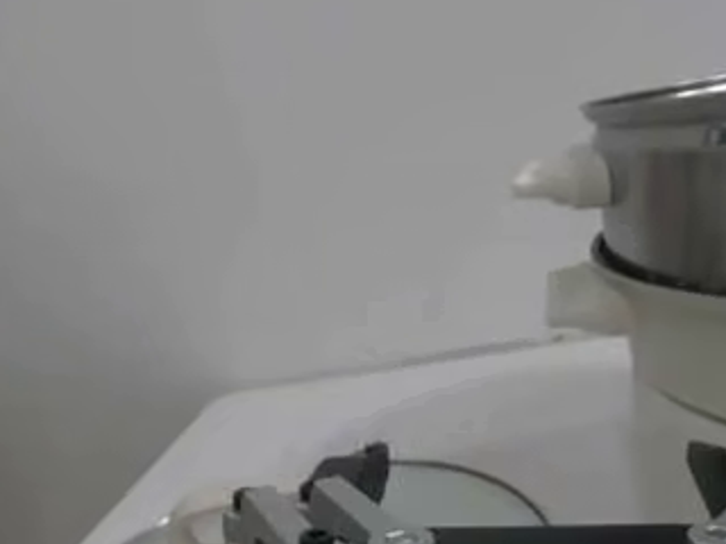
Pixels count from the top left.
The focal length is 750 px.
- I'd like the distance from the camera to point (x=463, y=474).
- Looks like 0.480 metres.
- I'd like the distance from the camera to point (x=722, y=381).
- Looks like 0.271 metres.
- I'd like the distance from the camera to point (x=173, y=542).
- Looks like 0.388 metres.
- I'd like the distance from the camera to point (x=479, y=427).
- Looks like 0.552 metres.
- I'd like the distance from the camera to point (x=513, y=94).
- Looks like 0.655 metres.
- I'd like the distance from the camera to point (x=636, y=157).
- Looks like 0.290 metres.
